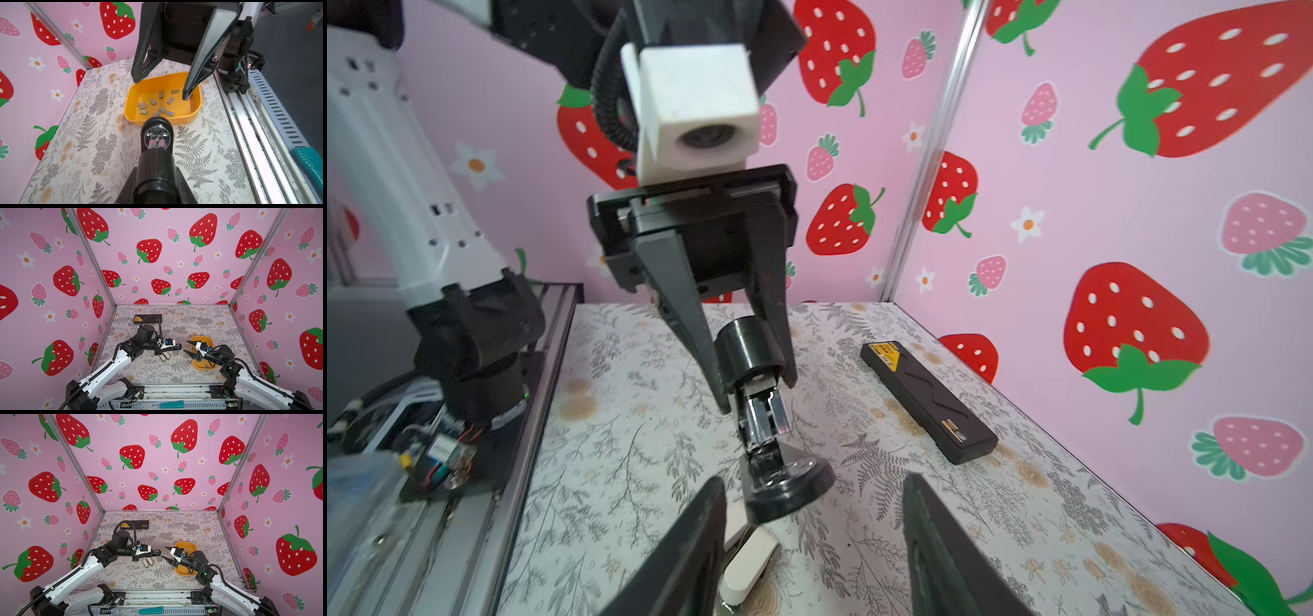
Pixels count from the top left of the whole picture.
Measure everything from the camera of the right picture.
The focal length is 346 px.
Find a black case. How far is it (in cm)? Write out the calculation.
Pixel: (929, 402)
Edges: (868, 342), (981, 456)
Size in pixels = sqrt((981 - 868)^2 + (456 - 342)^2) = 161 px
Physical size: about 24.8 cm
Depth = focal length * physical size / size in pixels = 346 * 24.8 / 161 = 53.3 cm
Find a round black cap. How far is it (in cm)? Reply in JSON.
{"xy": [788, 488], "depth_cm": 12.5}
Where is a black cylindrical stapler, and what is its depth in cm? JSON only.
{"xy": [748, 347], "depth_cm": 14.4}
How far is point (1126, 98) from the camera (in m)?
0.53
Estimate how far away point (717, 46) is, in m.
0.10
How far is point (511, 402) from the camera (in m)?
0.37
